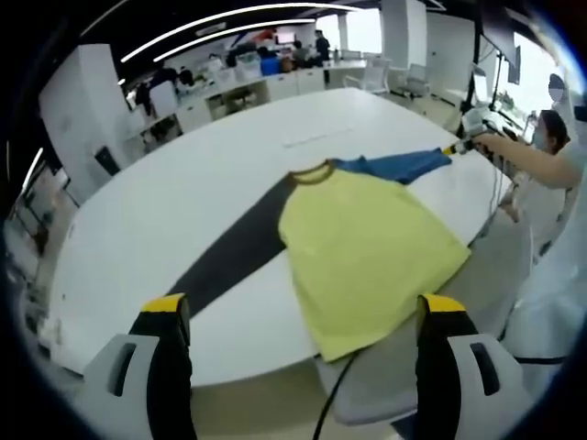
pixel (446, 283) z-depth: 279 mm
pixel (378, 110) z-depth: 823 mm
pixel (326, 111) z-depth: 838 mm
